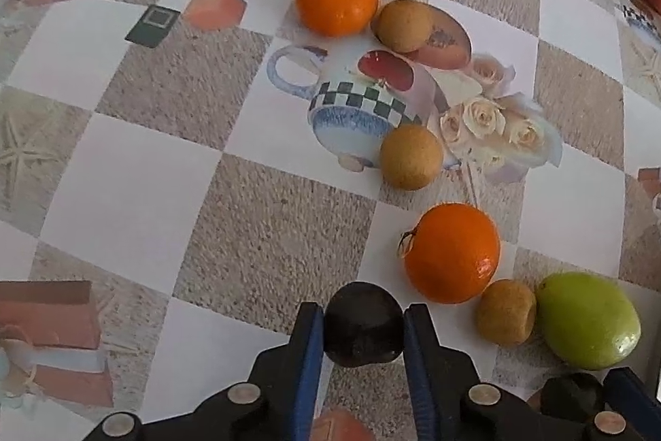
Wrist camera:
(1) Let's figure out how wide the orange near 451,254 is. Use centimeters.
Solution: Approx. 3.3 centimeters.
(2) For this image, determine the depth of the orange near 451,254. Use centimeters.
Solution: Approx. 13.7 centimeters.
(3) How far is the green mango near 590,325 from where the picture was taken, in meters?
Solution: Approx. 0.140 meters.
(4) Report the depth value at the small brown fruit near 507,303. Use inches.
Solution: Approx. 5.8 inches.
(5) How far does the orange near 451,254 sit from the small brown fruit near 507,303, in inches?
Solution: Approx. 1.4 inches.
